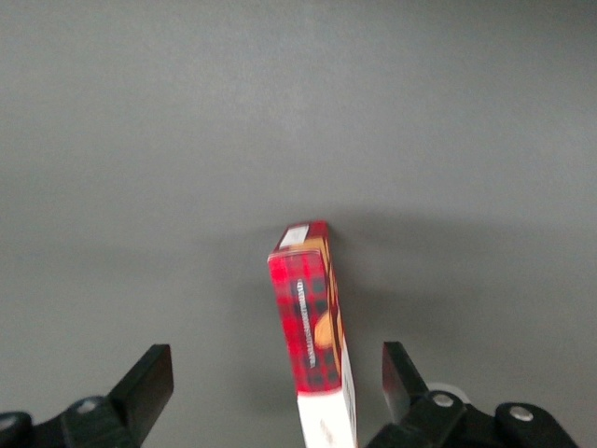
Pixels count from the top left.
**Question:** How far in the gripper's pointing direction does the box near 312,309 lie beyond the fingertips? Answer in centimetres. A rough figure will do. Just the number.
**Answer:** 11

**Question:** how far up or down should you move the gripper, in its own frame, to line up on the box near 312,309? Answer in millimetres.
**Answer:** down by 28

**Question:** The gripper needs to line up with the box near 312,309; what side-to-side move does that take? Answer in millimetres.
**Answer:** right by 22

